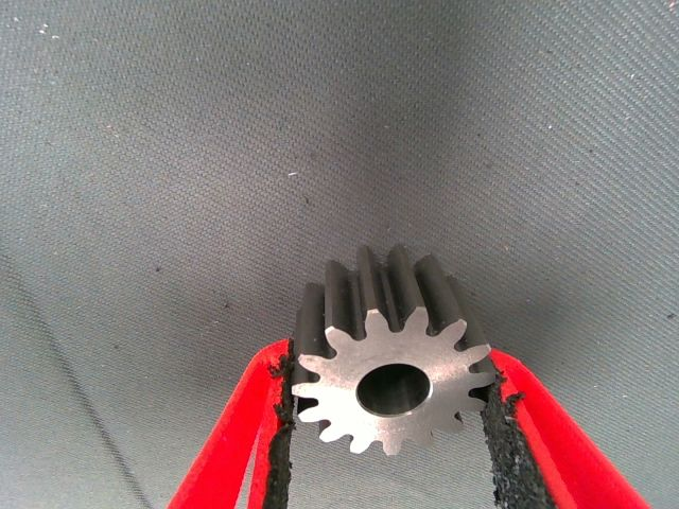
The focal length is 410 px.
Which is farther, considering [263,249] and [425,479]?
[425,479]

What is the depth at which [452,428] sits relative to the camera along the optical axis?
89 mm

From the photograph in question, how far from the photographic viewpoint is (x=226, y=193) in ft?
0.286

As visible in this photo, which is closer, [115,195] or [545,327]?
[115,195]

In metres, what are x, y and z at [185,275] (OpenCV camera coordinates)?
(-0.038, 0.004, 0.097)

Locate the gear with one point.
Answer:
(392, 366)

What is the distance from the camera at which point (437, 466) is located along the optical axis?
14.0 cm

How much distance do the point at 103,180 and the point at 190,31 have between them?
0.035 metres

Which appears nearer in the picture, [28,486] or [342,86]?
[342,86]

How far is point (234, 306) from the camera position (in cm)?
10.2

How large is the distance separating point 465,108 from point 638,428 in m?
0.125

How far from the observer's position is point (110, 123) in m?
0.079

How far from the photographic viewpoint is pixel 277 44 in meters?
0.074

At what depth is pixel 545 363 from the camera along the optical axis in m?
0.118

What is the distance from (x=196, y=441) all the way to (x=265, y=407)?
0.210 feet

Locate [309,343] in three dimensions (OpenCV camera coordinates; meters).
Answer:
(-0.007, 0.017, 0.081)

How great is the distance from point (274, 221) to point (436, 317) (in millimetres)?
40

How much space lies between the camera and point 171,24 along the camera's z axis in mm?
71
